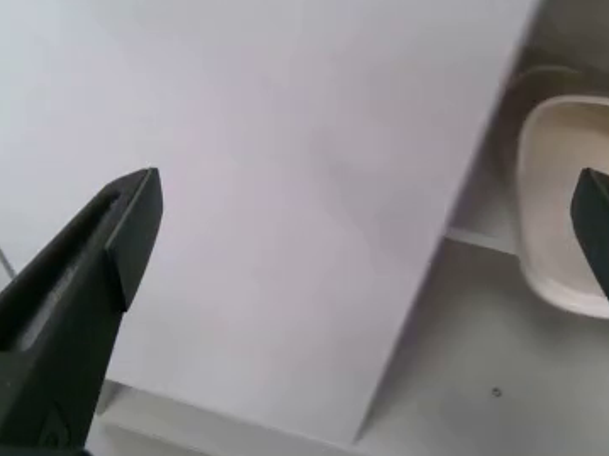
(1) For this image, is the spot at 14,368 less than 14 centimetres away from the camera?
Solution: yes
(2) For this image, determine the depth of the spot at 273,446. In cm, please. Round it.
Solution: 45
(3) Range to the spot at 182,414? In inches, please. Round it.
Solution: 19
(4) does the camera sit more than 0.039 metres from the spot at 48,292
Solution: yes
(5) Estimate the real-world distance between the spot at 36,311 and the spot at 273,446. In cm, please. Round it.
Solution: 39
